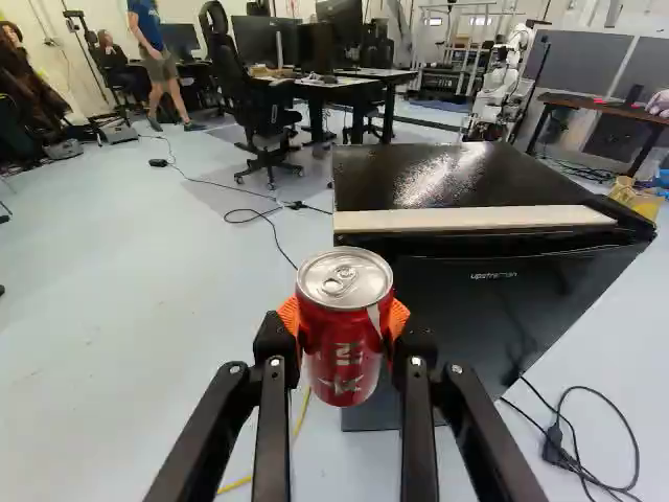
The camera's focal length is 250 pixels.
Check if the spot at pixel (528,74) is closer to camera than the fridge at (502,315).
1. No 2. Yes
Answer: 1
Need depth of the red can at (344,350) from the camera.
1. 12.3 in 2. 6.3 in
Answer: 2
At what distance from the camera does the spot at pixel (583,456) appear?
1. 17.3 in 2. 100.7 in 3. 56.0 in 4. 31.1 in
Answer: 4
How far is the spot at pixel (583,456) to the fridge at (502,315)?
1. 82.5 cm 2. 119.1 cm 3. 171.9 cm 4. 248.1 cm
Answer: 1
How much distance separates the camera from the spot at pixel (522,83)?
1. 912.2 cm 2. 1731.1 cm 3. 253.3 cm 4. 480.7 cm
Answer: 3
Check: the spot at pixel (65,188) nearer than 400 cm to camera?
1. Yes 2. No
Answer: 1
